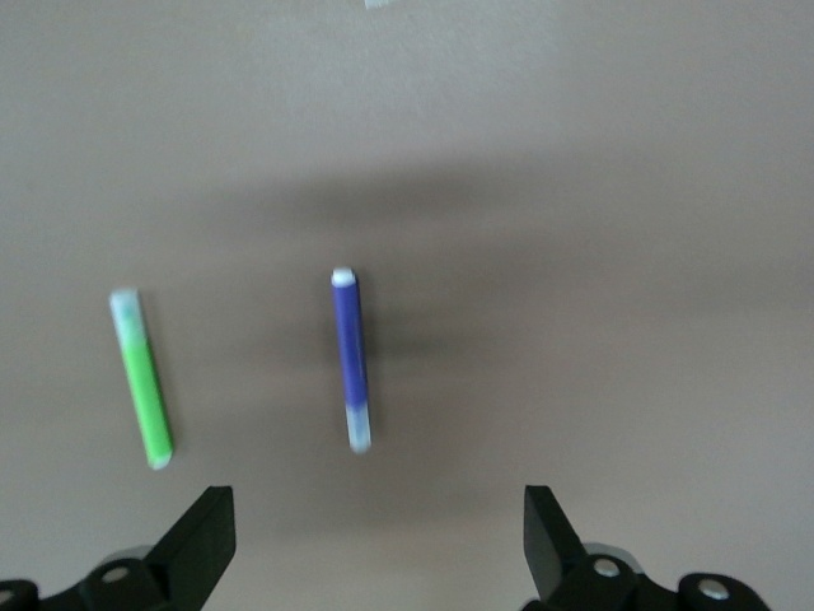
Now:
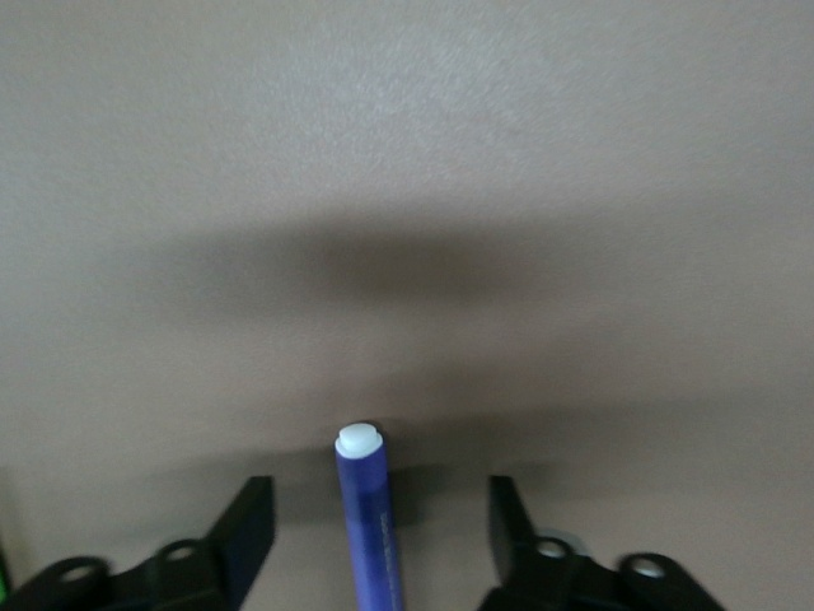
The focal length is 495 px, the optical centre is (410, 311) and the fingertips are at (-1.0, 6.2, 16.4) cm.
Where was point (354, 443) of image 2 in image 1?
[341, 279]
